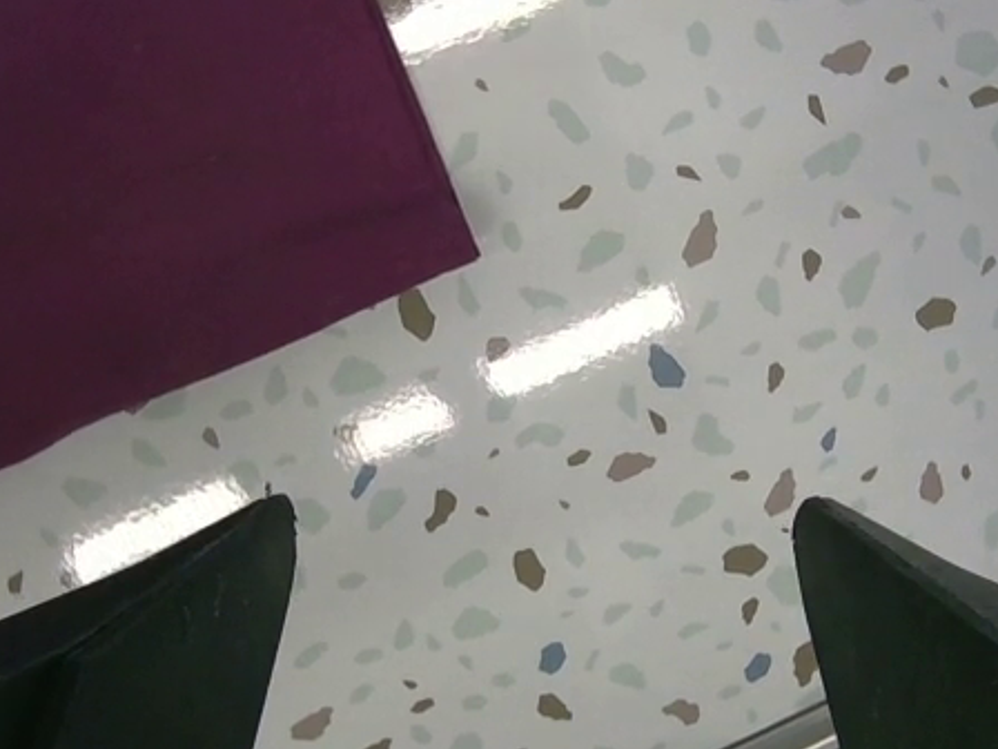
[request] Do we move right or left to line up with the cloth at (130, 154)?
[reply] left
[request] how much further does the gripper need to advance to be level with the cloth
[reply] 0.18 m
